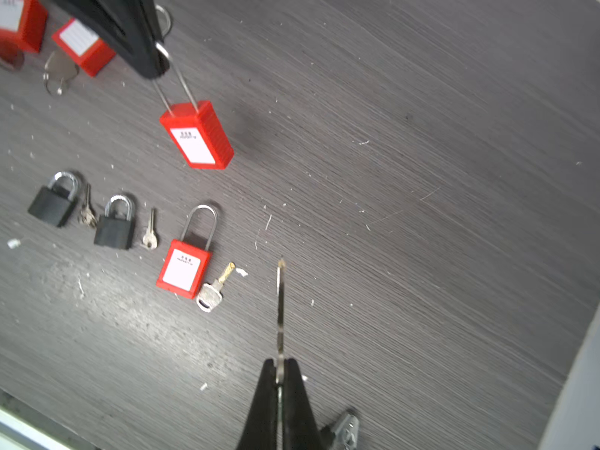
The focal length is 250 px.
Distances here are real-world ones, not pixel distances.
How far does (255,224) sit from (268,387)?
199mm

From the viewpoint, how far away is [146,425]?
0.241 metres

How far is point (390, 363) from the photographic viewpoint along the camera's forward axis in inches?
11.16

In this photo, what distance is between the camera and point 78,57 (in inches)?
9.11

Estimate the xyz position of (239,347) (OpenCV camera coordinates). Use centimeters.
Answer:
(-6.5, 12.0, 25.9)

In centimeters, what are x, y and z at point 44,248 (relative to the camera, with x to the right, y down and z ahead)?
(-26.0, 2.2, 23.6)

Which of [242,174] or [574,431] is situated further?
[574,431]

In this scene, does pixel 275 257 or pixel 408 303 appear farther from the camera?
pixel 408 303

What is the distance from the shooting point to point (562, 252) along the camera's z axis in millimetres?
324

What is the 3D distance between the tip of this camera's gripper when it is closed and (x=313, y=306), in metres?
0.184

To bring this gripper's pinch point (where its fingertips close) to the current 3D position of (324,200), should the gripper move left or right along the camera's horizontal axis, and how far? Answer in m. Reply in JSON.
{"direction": "right", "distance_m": 0.034}

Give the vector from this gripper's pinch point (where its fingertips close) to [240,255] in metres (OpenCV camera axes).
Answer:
(-0.056, -0.021, 0.171)

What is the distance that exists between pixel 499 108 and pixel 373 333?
0.291m

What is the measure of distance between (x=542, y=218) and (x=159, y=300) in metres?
0.443

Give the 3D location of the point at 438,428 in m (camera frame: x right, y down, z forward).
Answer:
(0.150, 0.209, 0.288)

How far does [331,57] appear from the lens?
0.964ft

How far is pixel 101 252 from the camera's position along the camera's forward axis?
0.244m

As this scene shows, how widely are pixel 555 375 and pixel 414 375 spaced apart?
170 mm

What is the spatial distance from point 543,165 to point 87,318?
0.535 metres

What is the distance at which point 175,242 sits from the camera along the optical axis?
0.775ft

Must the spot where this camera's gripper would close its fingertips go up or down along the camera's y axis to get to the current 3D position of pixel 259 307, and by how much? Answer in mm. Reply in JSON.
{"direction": "down", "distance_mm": 31}

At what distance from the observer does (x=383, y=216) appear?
0.959ft

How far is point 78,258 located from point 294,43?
317 mm

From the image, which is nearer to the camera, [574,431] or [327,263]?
[327,263]

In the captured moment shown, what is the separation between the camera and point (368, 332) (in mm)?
282
